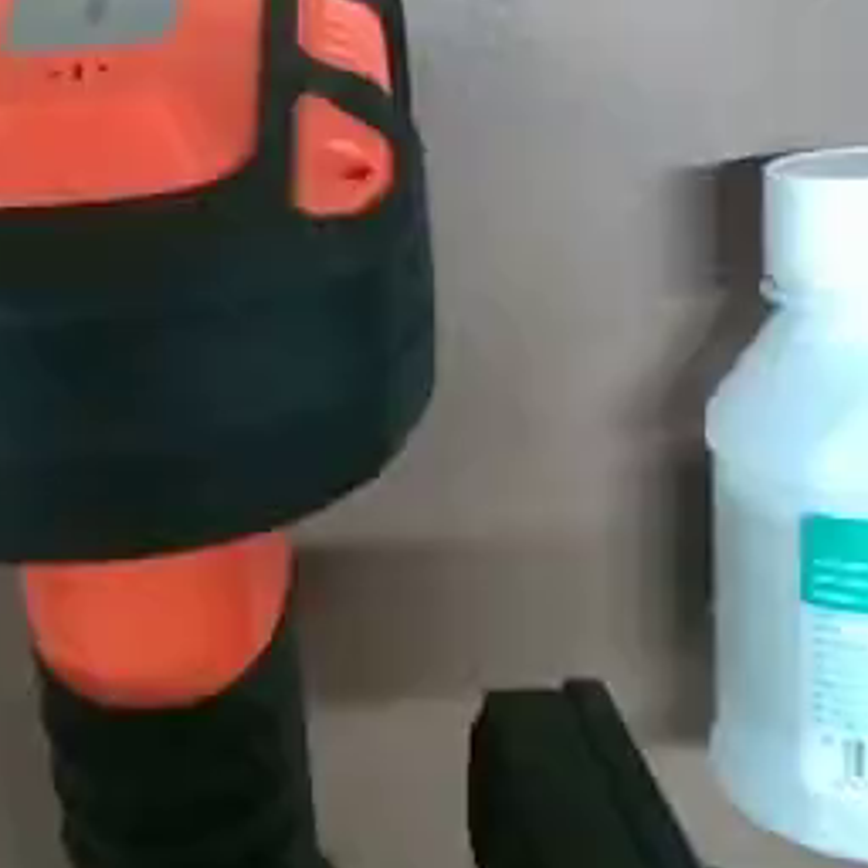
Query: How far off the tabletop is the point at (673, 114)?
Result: 0.0 centimetres.
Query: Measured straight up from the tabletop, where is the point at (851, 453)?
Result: 3.7 centimetres.
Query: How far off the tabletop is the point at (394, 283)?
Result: 8.4 centimetres.
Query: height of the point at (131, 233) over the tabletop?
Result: 8.8 centimetres.
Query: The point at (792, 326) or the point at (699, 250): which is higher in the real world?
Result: The point at (792, 326).
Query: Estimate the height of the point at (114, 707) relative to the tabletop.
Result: 7.6 centimetres.
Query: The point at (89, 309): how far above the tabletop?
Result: 9.4 centimetres.
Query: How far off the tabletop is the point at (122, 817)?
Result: 7.5 centimetres.
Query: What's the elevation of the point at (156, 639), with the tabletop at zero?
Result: 7.9 centimetres.
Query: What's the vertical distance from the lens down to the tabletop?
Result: 20.3 centimetres.
